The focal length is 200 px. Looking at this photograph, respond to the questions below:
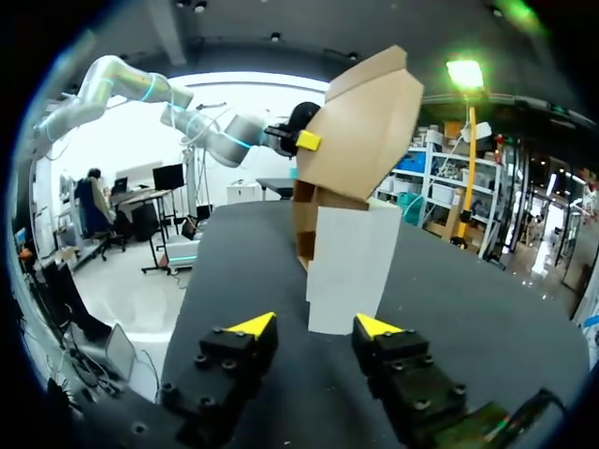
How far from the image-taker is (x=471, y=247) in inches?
78.54

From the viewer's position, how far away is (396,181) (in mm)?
2994

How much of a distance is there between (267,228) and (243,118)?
0.315 meters

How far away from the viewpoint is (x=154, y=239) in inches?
81.02

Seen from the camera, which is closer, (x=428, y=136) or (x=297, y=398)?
(x=297, y=398)

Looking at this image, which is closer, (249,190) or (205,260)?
(205,260)

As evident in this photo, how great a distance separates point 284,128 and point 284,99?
328.8 cm

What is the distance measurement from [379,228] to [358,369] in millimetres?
132

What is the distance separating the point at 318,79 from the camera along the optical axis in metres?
2.393

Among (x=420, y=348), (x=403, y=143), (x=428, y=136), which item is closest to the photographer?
(x=420, y=348)

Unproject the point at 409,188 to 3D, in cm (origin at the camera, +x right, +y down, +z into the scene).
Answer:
(153.7, -83.6, 279.7)

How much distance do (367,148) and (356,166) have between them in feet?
0.065

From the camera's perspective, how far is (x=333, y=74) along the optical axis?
2.679 metres

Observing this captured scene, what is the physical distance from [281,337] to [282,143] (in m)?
0.329

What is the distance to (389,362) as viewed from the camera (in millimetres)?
62

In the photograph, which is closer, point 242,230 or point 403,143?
point 403,143

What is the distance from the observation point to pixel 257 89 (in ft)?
8.063

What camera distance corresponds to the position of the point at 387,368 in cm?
5.9

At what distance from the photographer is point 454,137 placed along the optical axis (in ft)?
6.330

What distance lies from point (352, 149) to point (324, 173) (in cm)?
5.4

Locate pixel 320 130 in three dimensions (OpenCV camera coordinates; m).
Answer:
(0.011, -0.163, 0.258)

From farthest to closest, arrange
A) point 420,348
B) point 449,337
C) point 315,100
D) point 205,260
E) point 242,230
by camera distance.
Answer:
point 315,100 > point 242,230 > point 205,260 > point 449,337 > point 420,348

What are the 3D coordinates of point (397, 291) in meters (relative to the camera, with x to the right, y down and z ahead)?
(0.129, 0.078, 0.277)
